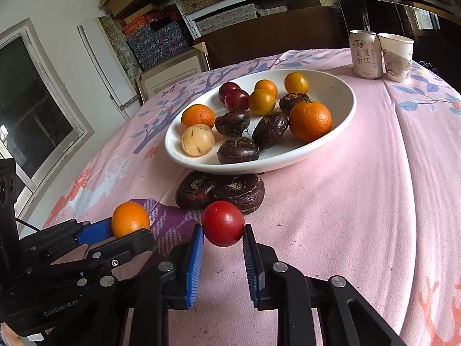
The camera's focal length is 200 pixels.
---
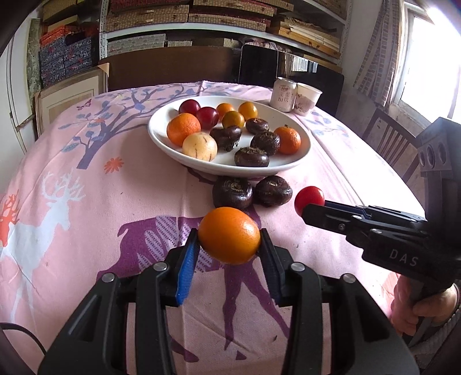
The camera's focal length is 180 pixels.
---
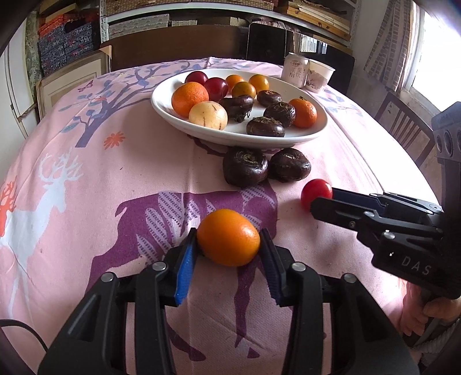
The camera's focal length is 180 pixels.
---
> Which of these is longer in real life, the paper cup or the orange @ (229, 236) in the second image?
the paper cup
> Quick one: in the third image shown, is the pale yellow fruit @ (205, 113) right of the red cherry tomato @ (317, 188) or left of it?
left
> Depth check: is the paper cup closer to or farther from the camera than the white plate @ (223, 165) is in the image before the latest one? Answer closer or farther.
farther
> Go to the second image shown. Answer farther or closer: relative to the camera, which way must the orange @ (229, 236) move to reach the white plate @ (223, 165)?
farther
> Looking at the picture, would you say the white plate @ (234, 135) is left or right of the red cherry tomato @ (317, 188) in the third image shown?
left
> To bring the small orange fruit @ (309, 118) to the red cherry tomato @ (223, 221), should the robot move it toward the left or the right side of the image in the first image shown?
left
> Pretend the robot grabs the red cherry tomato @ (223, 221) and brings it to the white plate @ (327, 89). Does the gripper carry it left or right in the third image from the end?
right
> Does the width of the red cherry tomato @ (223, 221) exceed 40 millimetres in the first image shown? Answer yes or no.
no
